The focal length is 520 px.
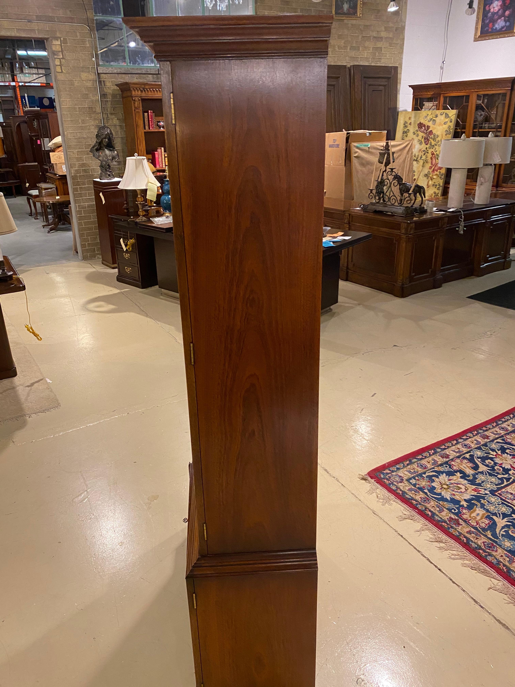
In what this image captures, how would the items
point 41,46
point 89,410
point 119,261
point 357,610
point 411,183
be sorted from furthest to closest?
point 41,46
point 411,183
point 119,261
point 89,410
point 357,610

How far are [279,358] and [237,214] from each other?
1.19 ft

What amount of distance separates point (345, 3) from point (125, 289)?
5808 millimetres

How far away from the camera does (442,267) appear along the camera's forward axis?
19.2 ft

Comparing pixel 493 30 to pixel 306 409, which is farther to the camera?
pixel 493 30

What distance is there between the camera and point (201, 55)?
103 centimetres

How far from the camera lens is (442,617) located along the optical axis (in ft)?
6.44

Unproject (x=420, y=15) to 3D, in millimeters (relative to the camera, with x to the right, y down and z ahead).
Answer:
(2678, -5400, 8531)

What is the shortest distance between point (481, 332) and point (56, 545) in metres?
3.79

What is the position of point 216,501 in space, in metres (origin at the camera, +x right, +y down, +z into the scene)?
(-0.11, 0.42, 1.40)

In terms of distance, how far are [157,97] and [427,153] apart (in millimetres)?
4067

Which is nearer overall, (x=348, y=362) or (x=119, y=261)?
(x=348, y=362)

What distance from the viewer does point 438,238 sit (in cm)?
550

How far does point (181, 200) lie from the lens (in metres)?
1.13

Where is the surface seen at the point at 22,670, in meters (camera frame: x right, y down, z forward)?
(-0.81, 1.13, 1.80)

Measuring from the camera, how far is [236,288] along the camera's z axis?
1.21m

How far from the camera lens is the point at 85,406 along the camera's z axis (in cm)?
350

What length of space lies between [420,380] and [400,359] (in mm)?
366

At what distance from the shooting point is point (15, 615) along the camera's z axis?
78.7 inches

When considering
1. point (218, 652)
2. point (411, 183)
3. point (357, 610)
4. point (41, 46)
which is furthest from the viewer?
point (41, 46)

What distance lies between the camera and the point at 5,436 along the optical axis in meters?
3.16

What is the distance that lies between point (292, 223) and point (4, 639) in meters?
1.85

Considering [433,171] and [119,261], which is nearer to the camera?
[119,261]
